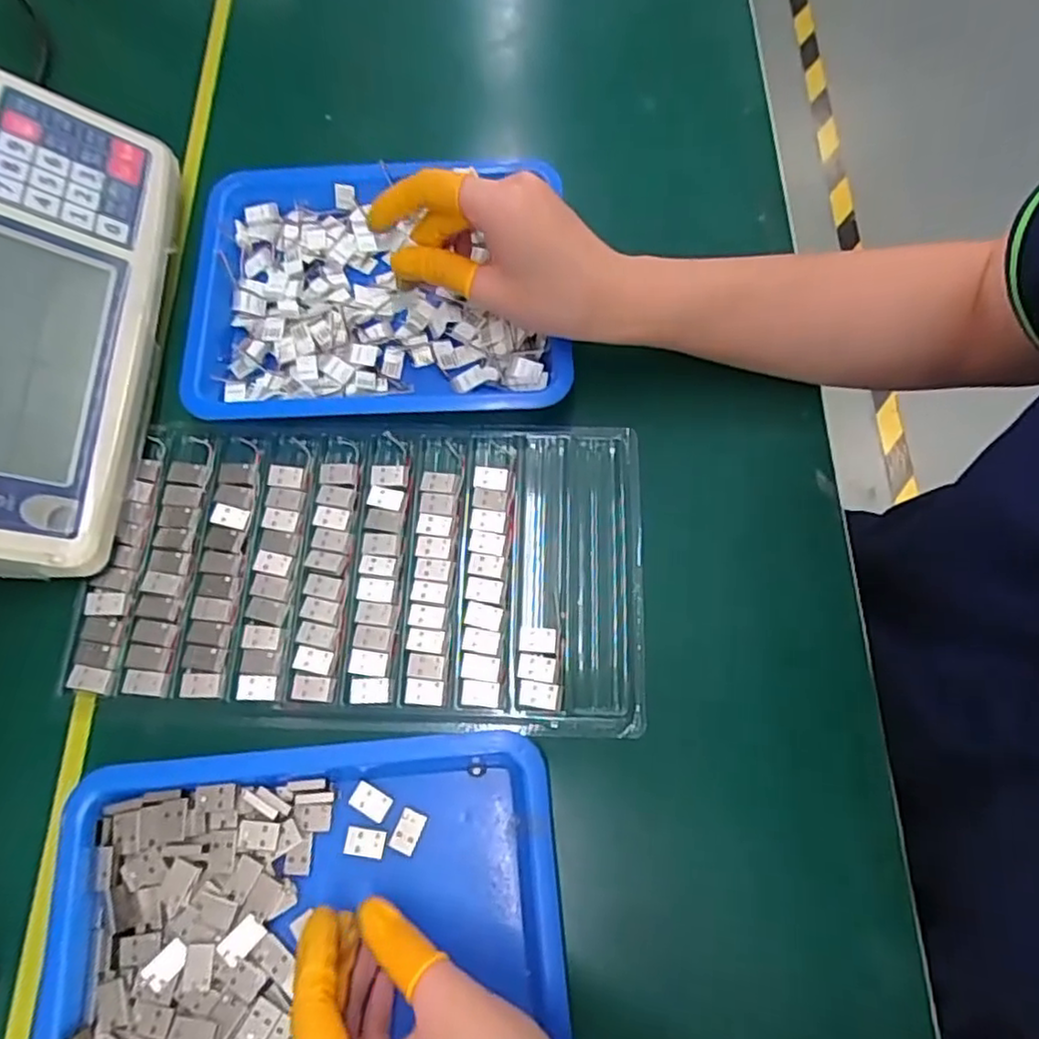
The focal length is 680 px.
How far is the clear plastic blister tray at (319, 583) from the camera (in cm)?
35.7
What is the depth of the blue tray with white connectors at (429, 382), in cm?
40.1
